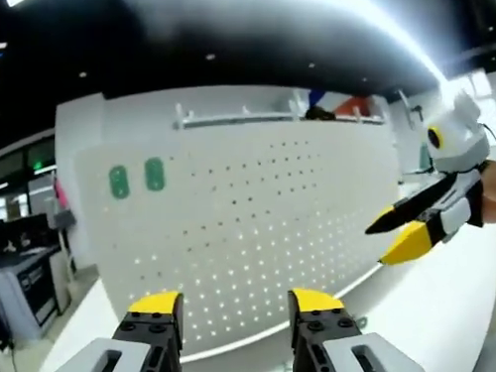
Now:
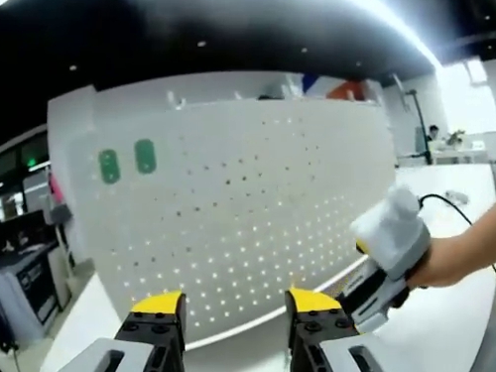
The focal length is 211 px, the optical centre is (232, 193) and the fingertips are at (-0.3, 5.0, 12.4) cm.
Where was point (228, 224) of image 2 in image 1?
[233, 243]
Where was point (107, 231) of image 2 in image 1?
[113, 243]
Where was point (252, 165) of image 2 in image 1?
[258, 184]
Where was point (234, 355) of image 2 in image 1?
[234, 368]
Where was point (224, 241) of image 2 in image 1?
[229, 259]
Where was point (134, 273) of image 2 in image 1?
[139, 285]
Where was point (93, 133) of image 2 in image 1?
[104, 148]
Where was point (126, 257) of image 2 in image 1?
[132, 269]
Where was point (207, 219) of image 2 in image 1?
[213, 238]
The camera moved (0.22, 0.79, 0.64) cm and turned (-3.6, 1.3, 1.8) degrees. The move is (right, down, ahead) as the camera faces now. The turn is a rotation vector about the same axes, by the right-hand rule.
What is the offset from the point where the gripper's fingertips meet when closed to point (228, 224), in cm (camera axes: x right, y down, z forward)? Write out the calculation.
Same point in image 1: (233, 243)
Lens distortion: small
With the camera's turn undone = (233, 243) rotated by (3.6, -1.3, -1.8) degrees = (230, 229)
Disparity in y = 229 - 224 = 5 px, too small to triangulate
Depth by eye ~ 30.3 cm
Right of the camera = (x - centre x) * depth / focal length = (228 - 232) * 30.3 / 211 = -0.6 cm
Down from the camera = (y - centre y) * depth / focal length = (224 - 193) * 30.3 / 211 = 4.5 cm
Offset = (right, down, depth) - fingertips = (-0.6, 4.5, 30.3) - (-0.3, 5.0, 12.4) = (-0.3, -0.5, 17.9) cm
Between the fingers? no
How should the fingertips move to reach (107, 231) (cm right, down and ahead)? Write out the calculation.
Same point in image 1: (113, 243)
Lens distortion: too large to triangulate
Depth by eye ~ 24.4 cm
Right of the camera ~ -16.6 cm
Down from the camera ~ 5.1 cm
Offset = (right, down, depth) - fingertips = (-16.6, 5.1, 24.4) - (-0.3, 5.0, 12.4) = (-16.3, 0.1, 12.0) cm
Between the fingers? no
